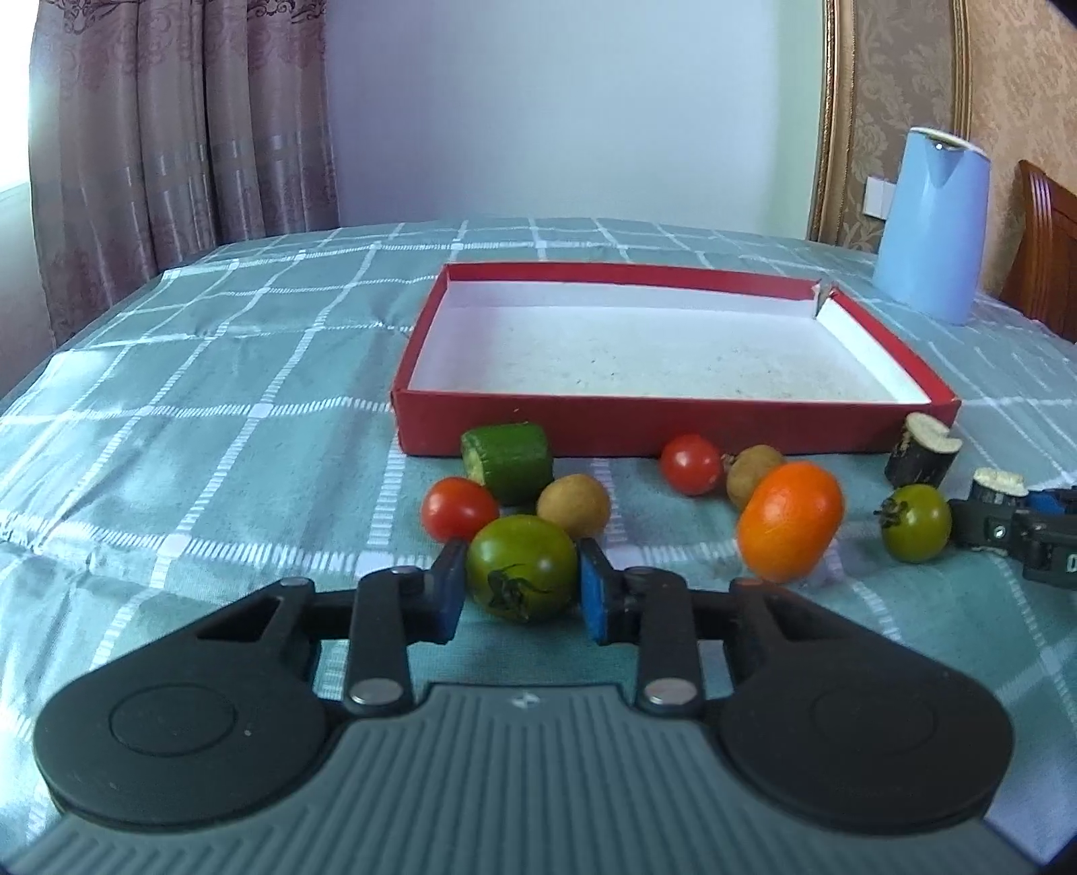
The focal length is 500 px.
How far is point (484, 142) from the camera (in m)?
1.071
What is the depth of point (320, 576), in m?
0.163
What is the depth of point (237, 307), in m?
0.386
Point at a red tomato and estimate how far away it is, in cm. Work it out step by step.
Position in the image: (460, 507)
Opposite edges: (427, 533), (482, 487)
Apparent span = sqrt((482 - 427)^2 + (533 - 487)^2) = 72 px
Physical span: about 2.5 cm
Depth = focal length * physical span / apparent span = 500 * 2.5 / 72 = 17.4 cm
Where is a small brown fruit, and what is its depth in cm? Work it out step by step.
Position in the image: (573, 505)
Opposite edges: (548, 485), (607, 522)
Apparent span = sqrt((607 - 548)^2 + (522 - 485)^2) = 70 px
Physical span: about 2.5 cm
Depth = focal length * physical span / apparent span = 500 * 2.5 / 70 = 17.9 cm
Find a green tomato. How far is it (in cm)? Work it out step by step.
Position in the image: (522, 567)
Opposite edges: (516, 514), (528, 621)
Apparent span = sqrt((528 - 516)^2 + (621 - 514)^2) = 108 px
Physical span: about 3.1 cm
Depth = focal length * physical span / apparent span = 500 * 3.1 / 108 = 14.4 cm
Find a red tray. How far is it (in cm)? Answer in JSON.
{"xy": [673, 423], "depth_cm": 20.7}
